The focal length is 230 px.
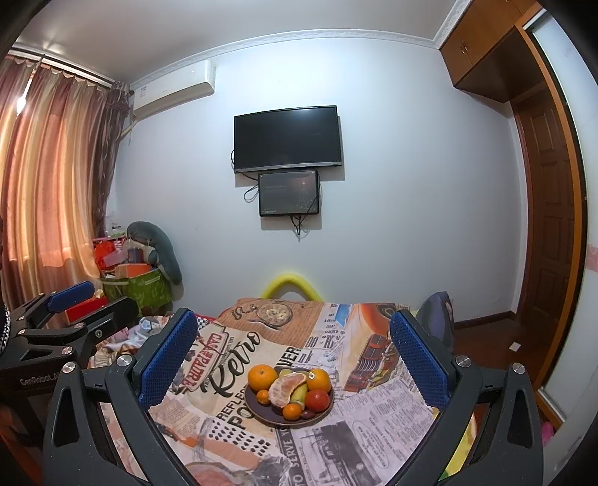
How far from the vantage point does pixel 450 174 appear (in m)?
1.351

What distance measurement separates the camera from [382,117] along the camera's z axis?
136.9 centimetres

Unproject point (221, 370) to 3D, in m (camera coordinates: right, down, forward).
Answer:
(-0.183, 0.315, 0.516)

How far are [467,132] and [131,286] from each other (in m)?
2.771

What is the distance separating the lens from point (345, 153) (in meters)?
1.448

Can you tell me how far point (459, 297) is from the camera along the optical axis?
1467 mm

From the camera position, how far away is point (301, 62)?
54.15 inches

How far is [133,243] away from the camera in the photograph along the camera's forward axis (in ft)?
5.073

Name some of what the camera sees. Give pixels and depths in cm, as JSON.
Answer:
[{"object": "dark plate", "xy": [275, 418], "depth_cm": 36.9}, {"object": "red fruit", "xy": [317, 399], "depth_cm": 38.2}, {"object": "peeled mandarin", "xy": [287, 388], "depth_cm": 41.2}]

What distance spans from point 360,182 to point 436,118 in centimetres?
85.2

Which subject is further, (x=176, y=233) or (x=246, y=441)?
(x=176, y=233)

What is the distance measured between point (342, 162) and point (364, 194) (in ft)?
0.849

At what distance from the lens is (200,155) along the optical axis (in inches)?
62.32

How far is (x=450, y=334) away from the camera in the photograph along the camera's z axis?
1.228 metres

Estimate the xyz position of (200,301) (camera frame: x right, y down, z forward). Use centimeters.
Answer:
(-74.7, 44.0, 174.4)

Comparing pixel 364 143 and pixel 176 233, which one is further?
pixel 176 233

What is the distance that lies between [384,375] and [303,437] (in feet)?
0.842
